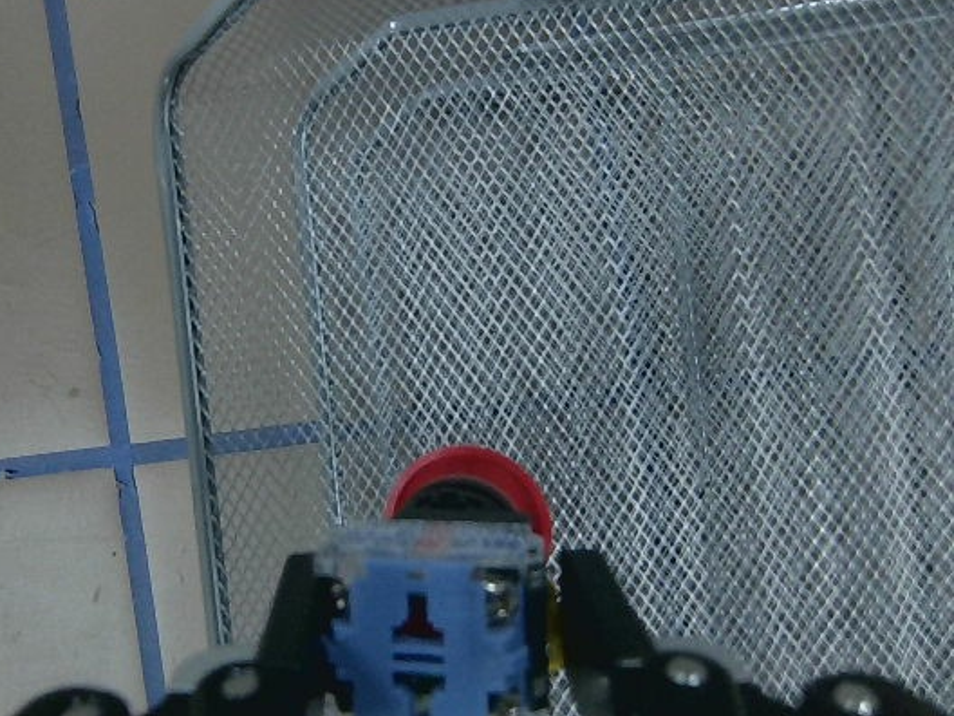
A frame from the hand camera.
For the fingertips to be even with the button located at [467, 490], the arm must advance 1.2 in.
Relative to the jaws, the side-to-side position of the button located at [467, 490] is 0.3 in right.
